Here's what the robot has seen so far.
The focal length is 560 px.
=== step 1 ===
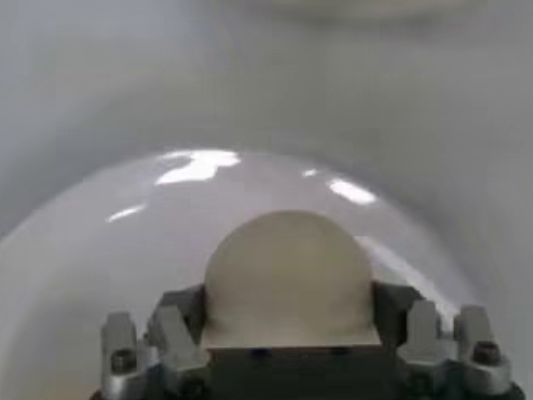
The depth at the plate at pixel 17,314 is 299 millimeters.
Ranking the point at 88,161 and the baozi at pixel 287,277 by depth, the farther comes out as the point at 88,161.
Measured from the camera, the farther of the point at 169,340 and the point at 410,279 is the point at 410,279.
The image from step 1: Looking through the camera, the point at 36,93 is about 329 millimeters away.
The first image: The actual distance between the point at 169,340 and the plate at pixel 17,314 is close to 169 millimeters.
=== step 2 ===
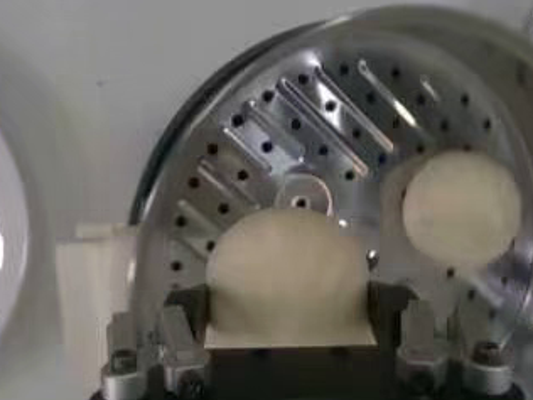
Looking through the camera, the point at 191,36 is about 461 millimeters away.
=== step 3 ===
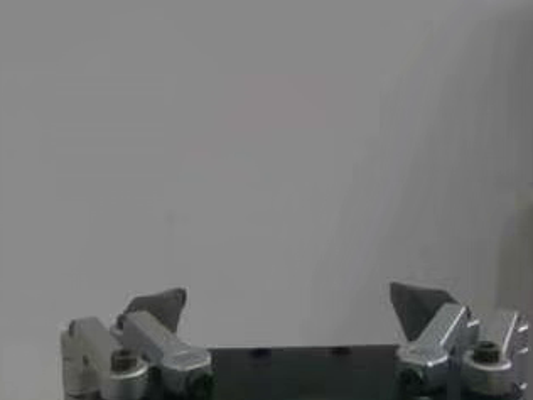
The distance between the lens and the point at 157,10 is 507 millimeters.
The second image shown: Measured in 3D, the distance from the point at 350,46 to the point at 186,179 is 129 millimeters.
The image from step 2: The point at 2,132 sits 443 millimeters from the camera.
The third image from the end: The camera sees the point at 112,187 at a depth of 299 millimeters.
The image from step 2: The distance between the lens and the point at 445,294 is 385 millimeters.
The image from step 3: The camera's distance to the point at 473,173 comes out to 584 millimeters.
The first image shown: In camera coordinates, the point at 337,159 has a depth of 334 millimeters.
